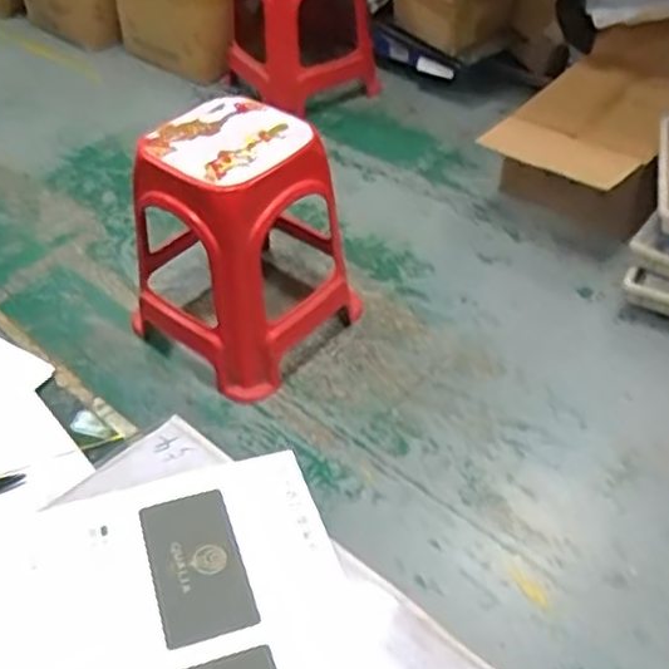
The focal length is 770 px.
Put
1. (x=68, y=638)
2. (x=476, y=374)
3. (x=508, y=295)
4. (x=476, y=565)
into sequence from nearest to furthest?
(x=68, y=638) → (x=476, y=565) → (x=476, y=374) → (x=508, y=295)

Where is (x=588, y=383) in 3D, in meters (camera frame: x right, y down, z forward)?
(0.512, 0.098, 1.622)

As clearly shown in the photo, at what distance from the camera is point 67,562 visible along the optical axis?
1.405 feet

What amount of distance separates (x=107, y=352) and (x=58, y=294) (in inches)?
8.59

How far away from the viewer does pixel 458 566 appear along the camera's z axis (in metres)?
1.37

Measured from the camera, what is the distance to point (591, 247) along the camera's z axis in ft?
6.42

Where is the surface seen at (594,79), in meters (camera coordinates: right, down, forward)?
(0.654, -0.649, 1.998)

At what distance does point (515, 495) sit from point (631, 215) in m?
0.86

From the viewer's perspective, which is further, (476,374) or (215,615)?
(476,374)

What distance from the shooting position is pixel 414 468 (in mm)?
1512

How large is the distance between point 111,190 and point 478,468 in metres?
1.25

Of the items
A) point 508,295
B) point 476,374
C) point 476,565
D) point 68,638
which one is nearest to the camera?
point 68,638

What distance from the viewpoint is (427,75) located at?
240.3 centimetres

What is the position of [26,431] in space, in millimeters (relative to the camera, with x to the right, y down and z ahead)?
(-240, 75, 590)

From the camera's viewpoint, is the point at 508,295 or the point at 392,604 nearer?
the point at 392,604

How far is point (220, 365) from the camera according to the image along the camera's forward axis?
1627 millimetres

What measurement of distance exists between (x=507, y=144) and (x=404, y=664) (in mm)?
1688

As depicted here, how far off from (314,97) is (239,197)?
1073 millimetres

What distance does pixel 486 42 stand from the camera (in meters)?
2.19

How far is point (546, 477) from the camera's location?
4.865 ft

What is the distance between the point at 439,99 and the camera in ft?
7.86

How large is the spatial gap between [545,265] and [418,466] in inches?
27.40

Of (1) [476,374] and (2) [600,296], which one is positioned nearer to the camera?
(1) [476,374]
